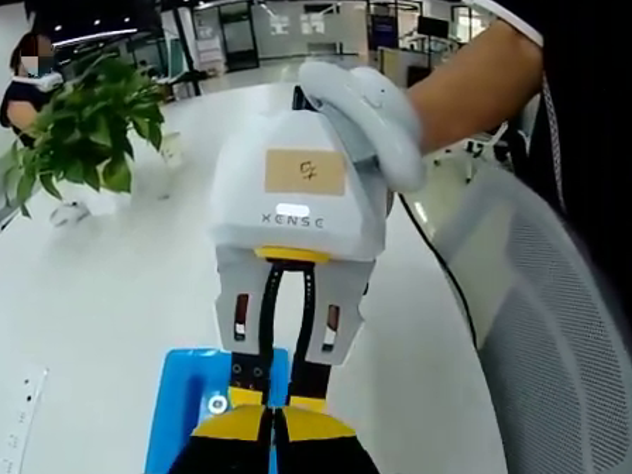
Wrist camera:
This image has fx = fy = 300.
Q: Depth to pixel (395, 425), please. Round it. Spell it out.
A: Twenty-four centimetres
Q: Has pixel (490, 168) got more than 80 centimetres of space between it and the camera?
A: No
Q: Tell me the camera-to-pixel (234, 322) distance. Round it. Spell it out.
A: Sixteen centimetres
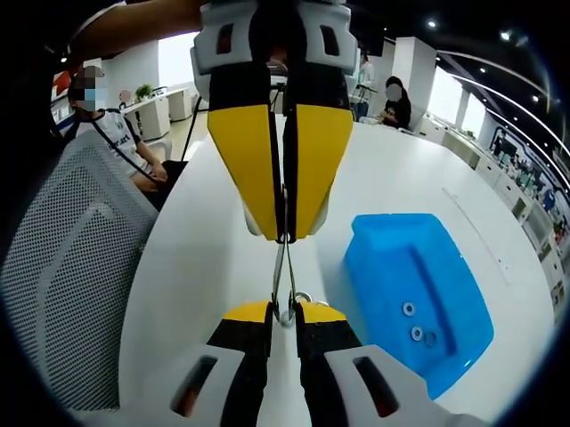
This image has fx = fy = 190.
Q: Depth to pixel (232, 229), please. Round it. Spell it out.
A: Twenty-one centimetres
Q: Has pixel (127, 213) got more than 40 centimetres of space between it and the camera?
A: No
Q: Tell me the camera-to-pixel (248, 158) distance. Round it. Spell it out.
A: Six centimetres
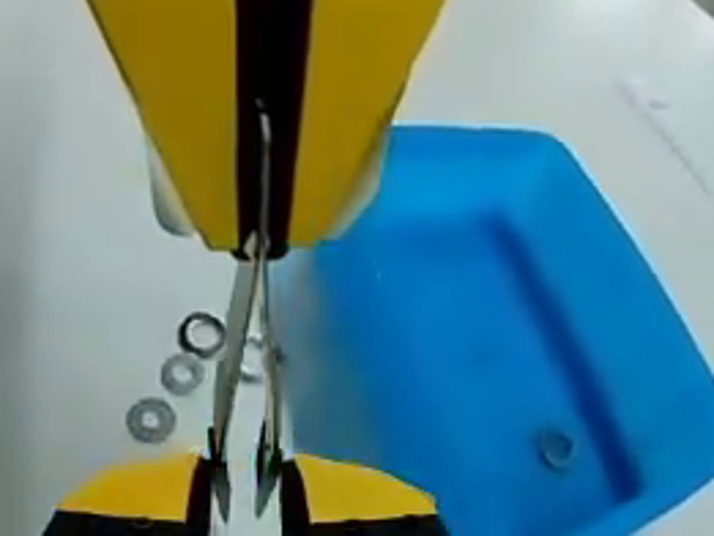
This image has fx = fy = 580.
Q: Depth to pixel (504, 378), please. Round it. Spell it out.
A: Twenty-three centimetres
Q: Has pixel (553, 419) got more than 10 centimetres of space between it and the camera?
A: Yes
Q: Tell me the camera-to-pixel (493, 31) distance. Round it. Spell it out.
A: Forty-five centimetres
